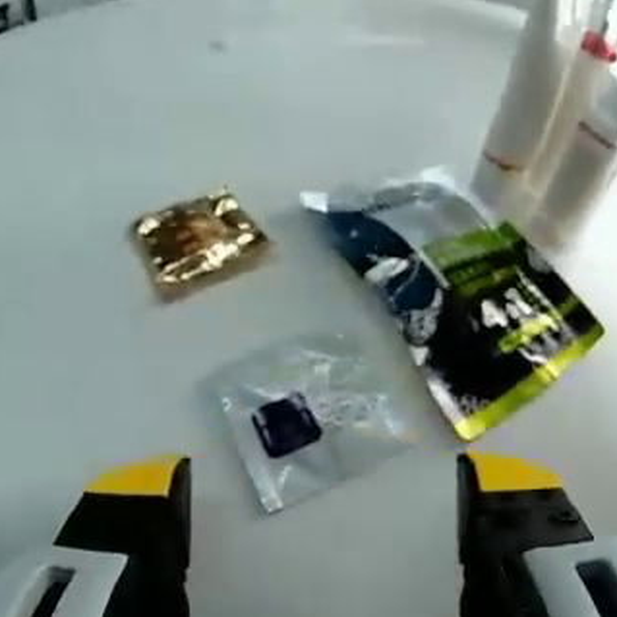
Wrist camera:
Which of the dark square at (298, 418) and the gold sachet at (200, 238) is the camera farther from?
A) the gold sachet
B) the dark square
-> A)
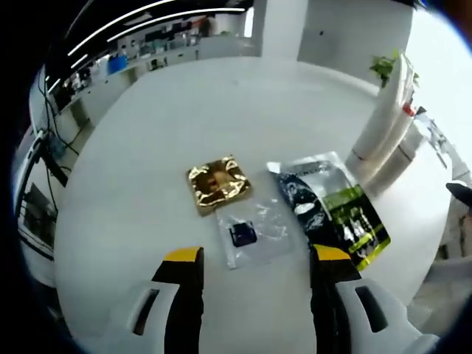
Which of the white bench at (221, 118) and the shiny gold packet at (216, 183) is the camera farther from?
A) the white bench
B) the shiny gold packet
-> A)
